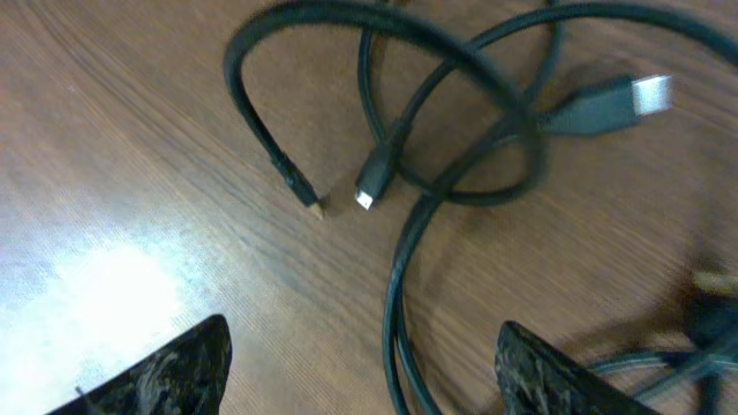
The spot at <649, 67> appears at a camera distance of 16.1 cm.
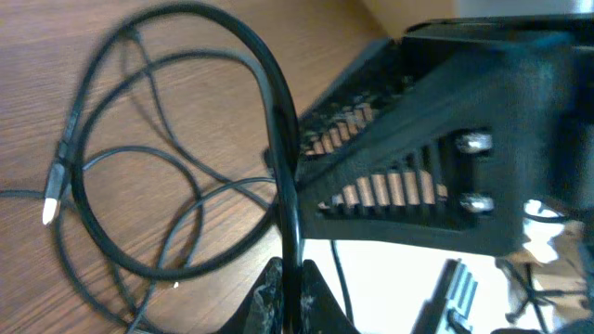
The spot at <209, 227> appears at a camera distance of 34.4 cm.
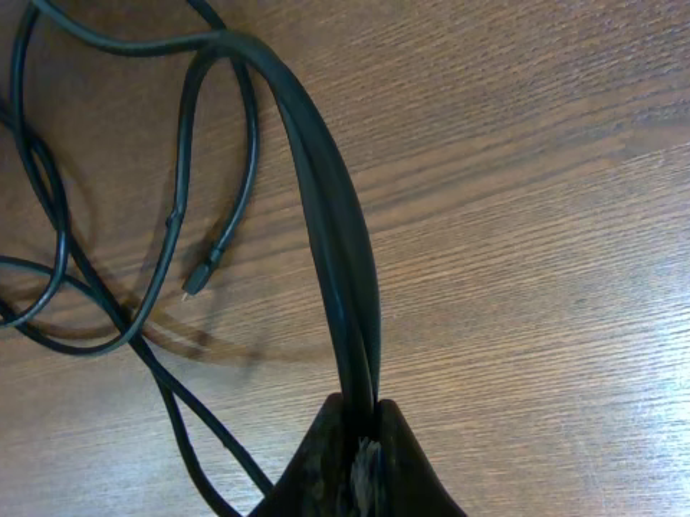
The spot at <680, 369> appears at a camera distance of 19.1 cm.
